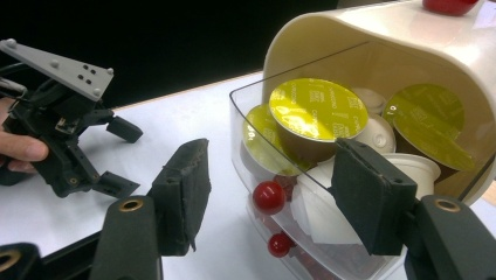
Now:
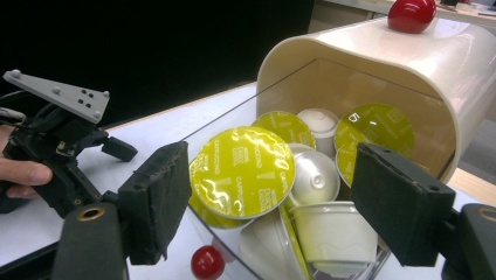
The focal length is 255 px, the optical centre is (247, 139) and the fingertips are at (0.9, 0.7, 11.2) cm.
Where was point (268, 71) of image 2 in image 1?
[278, 53]
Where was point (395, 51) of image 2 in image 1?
[431, 35]
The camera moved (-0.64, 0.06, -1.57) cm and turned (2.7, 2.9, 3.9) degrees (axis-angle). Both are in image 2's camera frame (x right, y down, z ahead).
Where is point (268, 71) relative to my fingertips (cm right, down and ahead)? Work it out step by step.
Same point in image 1: (278, 53)
Lens distortion: small
With the camera's turn undone = (278, 53) rotated by (-2.7, -2.9, -3.9) degrees = (259, 65)
Shift in x = 259 - 268 = -9 px, too small to triangulate
Depth by eye ≈ 18.6 cm
Right of the camera = (x - centre x) · depth / focal length = (268 - 247) · 18.6 / 255 = 1.5 cm
Down from the camera = (y - centre y) · depth / focal length = (71 - 139) · 18.6 / 255 = -5.0 cm
From the fingertips = (right, down, depth) - fingertips = (1.5, -5.0, 18.6) - (0.9, 0.7, 11.2) = (0.6, -5.7, 7.4) cm
If I closed now, would that point be between the fingertips? no
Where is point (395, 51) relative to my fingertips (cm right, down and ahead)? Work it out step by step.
Same point in image 1: (431, 35)
Lens distortion: small
With the camera's turn undone = (431, 35) rotated by (-2.7, -2.9, -3.9) degrees = (402, 41)
Shift in y = 41 - 51 = -10 px
Pixels from centre = 41 - 139 = -98 px
Depth = (focal length · move down - pixels from centre · move ahead) / shift = (255 · 0.06 - (-98) · (-1.57)) / (-10) = (15.3 - 153.86) / (-10) = -138.56 / (-10) = 13.9 cm
Right of the camera ≈ 8.2 cm
Down from the camera ≈ -4.9 cm
From the fingertips = (right, down, depth) - fingertips = (8.2, -4.9, 13.9) - (0.9, 0.7, 11.2) = (7.3, -5.6, 2.7) cm
If I closed now, would that point be between the fingertips? no
